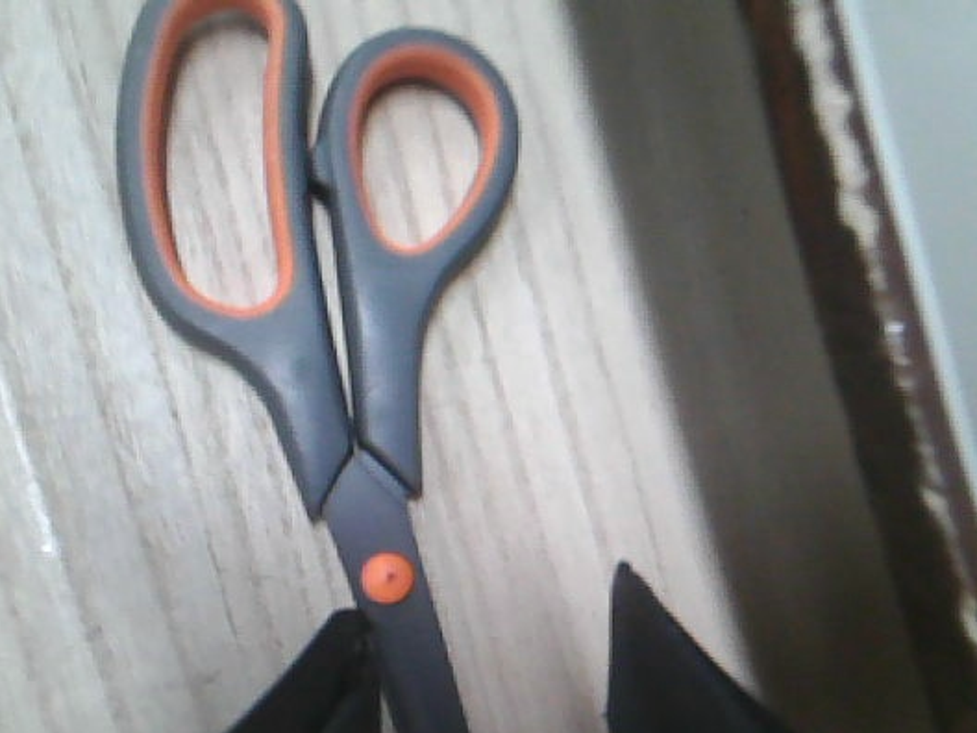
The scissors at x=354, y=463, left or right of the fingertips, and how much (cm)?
left: 2.7
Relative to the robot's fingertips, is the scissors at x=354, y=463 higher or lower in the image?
higher
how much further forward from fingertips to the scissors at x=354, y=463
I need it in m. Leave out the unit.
0.053
